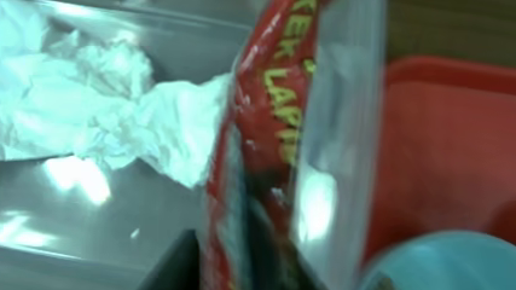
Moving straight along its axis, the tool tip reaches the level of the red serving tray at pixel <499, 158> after 14.6 cm.
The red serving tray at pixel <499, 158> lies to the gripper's right.
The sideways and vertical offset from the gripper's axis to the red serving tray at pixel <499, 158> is 17.4 cm to the right and 7.0 cm down.
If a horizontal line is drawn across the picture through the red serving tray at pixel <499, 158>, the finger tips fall below it.
